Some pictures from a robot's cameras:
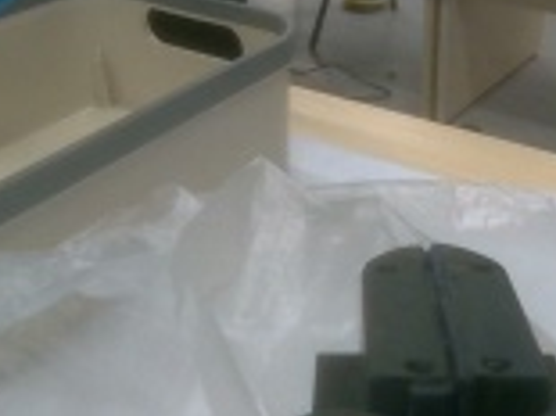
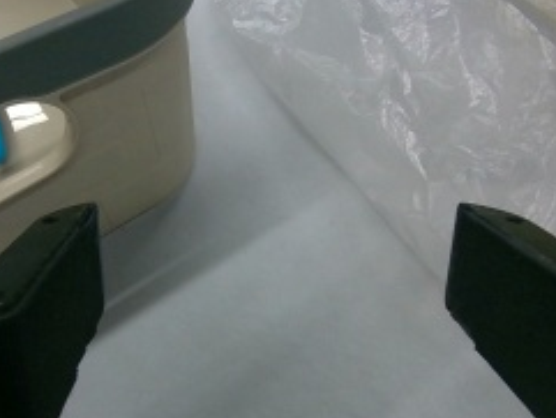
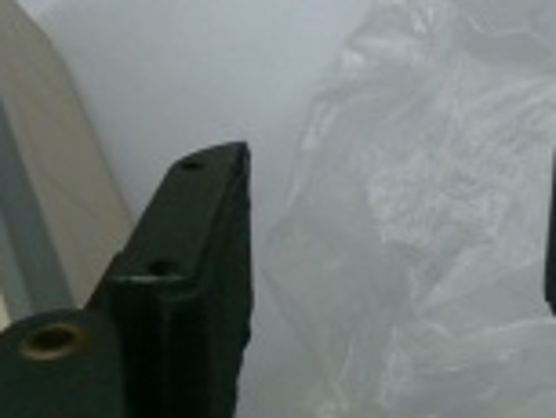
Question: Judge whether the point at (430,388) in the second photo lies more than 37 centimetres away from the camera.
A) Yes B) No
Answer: B

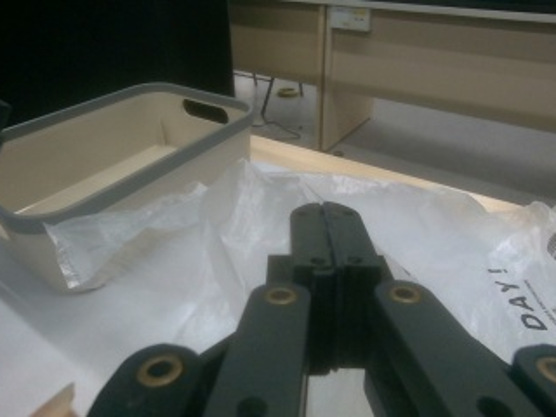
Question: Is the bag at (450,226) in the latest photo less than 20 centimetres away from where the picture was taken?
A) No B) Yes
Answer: A

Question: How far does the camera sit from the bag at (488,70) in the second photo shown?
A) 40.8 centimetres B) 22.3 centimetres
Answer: B

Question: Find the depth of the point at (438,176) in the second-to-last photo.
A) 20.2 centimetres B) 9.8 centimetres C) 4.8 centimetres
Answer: A

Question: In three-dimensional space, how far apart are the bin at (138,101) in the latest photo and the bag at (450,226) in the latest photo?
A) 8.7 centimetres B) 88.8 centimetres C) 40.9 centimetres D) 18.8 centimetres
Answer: C

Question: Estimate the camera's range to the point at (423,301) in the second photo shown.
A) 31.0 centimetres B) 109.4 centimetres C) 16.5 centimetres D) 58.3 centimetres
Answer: C

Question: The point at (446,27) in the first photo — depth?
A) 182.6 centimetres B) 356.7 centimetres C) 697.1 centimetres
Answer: A

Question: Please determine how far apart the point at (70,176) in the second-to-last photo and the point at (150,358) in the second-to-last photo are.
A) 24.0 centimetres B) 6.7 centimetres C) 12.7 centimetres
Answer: C

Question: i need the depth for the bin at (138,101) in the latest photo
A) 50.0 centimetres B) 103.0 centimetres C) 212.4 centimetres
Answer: A

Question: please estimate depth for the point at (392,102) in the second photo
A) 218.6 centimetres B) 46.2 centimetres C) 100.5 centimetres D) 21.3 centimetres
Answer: D

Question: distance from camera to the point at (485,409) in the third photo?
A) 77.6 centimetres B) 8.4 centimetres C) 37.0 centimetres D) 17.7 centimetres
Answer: D

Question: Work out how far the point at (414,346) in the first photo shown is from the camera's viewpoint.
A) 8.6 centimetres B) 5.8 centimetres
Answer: A

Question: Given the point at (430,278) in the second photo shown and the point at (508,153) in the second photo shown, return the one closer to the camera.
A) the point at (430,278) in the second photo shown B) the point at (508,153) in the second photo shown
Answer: A

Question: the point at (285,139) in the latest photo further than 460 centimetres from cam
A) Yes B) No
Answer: B

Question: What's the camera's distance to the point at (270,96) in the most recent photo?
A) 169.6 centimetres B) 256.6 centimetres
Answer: B

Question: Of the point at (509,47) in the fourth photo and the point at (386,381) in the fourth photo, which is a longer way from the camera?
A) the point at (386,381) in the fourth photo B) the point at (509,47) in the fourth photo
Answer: B

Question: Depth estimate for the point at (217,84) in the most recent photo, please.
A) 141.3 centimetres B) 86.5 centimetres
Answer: A

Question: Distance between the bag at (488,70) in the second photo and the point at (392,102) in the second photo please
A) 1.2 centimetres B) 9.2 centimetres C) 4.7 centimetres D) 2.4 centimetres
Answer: C

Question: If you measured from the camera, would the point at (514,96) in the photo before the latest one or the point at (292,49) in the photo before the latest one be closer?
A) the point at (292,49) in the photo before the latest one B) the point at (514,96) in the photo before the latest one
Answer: B

